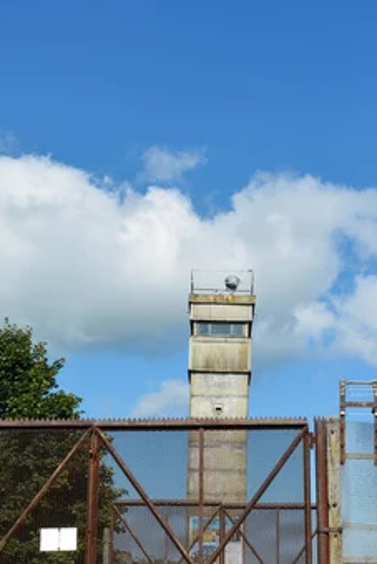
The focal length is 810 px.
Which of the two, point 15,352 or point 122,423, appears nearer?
point 122,423

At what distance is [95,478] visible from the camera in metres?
9.16

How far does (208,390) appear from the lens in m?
26.4

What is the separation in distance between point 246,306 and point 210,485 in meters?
7.68

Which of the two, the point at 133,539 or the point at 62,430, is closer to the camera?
the point at 62,430

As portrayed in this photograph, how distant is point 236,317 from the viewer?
89.4ft

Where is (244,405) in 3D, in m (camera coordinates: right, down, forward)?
(1.85, 4.09, 26.23)

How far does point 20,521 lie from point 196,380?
1795cm

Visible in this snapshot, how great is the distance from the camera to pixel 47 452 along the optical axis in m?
9.97

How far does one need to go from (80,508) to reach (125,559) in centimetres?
405

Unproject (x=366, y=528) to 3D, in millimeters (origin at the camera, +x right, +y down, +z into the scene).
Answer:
(1881, 2621, 8327)

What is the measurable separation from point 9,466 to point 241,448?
11.6 metres

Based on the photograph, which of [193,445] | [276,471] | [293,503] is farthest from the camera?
[193,445]

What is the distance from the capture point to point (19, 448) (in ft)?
33.1

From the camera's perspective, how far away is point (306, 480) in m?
8.57

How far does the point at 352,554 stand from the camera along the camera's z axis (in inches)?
326

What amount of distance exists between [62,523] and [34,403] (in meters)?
17.0

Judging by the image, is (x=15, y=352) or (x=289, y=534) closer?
(x=289, y=534)

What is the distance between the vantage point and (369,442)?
8.47 metres

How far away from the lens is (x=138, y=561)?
1323 centimetres

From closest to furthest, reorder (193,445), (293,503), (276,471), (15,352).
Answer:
(276,471)
(293,503)
(193,445)
(15,352)

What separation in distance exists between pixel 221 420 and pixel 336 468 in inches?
53.3

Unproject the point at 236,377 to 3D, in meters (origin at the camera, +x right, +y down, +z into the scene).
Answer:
(1.59, 3.18, 26.45)
